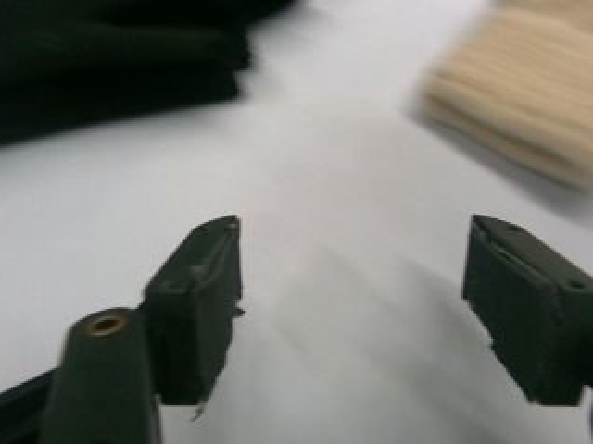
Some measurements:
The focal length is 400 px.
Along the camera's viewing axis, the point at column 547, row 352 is 63 mm out.
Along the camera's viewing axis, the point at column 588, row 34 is 134 mm out.
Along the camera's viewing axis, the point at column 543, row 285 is 64 mm out.
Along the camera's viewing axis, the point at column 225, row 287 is 80 mm out.
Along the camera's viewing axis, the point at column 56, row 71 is 155 mm out.
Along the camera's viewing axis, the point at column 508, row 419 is 97 mm out.
